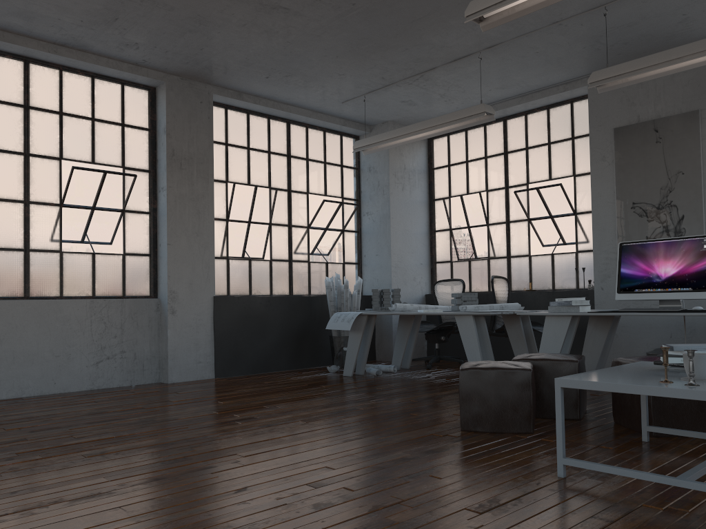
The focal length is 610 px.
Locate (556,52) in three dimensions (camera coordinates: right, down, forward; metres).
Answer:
(2.03, -2.29, 6.08)

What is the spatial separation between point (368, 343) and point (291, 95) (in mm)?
3054

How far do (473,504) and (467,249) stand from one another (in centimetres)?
630

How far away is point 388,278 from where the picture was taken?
8252 mm

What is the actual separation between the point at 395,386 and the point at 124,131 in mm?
3821

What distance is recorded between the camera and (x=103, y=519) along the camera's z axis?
2.32 m

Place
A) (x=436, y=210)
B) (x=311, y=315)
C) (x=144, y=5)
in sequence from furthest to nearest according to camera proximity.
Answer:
1. (x=436, y=210)
2. (x=311, y=315)
3. (x=144, y=5)

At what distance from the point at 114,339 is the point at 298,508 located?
171 inches

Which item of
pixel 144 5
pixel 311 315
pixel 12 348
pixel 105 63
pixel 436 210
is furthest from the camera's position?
pixel 436 210

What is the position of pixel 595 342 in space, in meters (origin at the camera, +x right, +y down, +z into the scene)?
(2.16, 0.55, 5.45)

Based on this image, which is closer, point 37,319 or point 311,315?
point 37,319

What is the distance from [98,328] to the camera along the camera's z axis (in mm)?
6046

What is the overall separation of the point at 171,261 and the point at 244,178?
60.3 inches

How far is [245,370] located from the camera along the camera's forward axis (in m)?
6.96

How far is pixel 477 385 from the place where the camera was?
3726 mm

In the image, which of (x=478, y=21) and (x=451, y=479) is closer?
(x=451, y=479)

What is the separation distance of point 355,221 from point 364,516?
21.5 feet

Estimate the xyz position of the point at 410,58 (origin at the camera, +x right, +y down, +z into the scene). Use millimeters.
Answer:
(583, -2256, 6189)

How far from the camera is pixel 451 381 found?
20.1 feet

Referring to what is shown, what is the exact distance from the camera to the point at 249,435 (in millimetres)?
3764

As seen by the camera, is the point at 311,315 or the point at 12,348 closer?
the point at 12,348

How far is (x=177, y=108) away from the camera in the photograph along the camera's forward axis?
6524 millimetres

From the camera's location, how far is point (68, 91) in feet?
19.7
